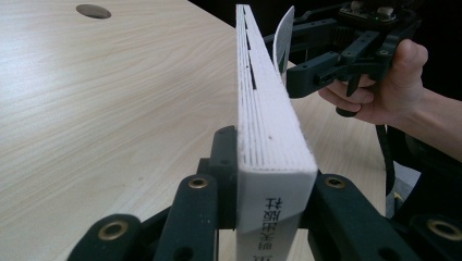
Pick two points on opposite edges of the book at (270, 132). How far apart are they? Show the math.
True size ≈ 1.8 cm
Endpoints: (238, 132), (302, 132)
Size in the image = 302 − 238 = 64 px
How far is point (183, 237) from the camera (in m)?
0.052
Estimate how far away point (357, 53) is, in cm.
17.0
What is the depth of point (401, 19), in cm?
19.7
